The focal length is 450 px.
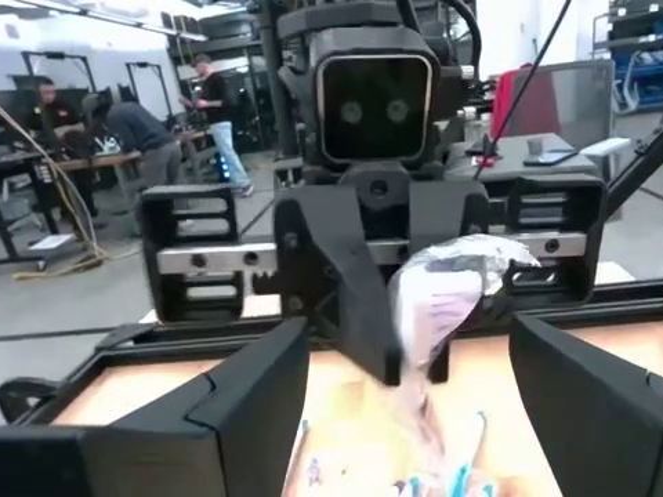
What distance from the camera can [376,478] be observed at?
0.361 metres

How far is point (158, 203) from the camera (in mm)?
171

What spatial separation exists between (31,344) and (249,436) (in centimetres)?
325.3

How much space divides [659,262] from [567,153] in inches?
71.16

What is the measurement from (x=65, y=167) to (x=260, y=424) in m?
4.895

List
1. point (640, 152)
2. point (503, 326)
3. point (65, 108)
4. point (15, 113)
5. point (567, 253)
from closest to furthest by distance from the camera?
1. point (567, 253)
2. point (640, 152)
3. point (503, 326)
4. point (15, 113)
5. point (65, 108)

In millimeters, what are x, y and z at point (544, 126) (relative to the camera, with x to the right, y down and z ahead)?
(1115, -639, 2251)

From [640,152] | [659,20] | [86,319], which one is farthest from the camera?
[659,20]

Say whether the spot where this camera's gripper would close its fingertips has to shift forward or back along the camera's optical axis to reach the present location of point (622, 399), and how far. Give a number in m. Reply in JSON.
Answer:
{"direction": "back", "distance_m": 0.045}

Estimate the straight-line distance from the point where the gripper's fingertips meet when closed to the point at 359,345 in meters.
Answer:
0.016

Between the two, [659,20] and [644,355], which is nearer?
[644,355]

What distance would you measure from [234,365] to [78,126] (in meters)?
5.109

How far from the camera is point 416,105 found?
6.89 inches

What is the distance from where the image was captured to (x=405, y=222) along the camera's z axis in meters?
0.177

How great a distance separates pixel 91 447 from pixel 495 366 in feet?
1.602

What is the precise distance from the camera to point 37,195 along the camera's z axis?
13.914ft

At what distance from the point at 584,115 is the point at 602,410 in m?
2.438

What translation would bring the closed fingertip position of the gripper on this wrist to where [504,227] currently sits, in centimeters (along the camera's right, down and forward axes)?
(5.3, -2.9, 7.3)

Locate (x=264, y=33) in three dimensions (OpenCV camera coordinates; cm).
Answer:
(-16.0, -52.1, 110.1)

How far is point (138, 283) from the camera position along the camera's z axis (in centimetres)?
342.8

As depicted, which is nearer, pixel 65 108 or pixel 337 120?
pixel 337 120

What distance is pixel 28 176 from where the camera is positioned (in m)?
4.184

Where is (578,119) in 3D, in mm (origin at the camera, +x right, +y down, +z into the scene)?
(1218, -638, 2113)

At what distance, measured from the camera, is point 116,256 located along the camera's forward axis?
422.3 cm

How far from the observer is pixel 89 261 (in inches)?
159.40

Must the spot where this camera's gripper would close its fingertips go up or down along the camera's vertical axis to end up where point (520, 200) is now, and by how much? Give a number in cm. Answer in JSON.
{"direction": "up", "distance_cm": 3.9}

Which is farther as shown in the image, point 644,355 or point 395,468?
point 644,355
